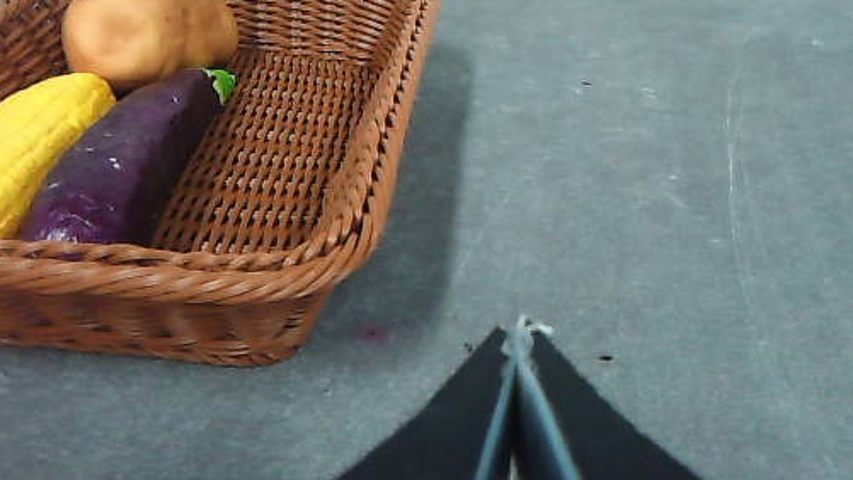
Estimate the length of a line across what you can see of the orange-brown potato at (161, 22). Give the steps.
Actual span ≈ 8.2 cm
Edges: (64, 48), (227, 5)
Span in the image = √((227 - 64)² + (48 - 5)²) = 169 px
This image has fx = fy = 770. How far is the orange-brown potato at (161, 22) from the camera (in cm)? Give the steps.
Depth = focal length · actual span / span in the image = 770 · 8.2 / 169 = 37.4 cm
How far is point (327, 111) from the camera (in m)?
0.408
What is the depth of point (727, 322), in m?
0.323
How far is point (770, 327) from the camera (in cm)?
32.4
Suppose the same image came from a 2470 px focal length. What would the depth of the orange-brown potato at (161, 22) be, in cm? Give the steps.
Depth = focal length · actual span / span in the image = 2470 · 8.2 / 169 = 119.8 cm
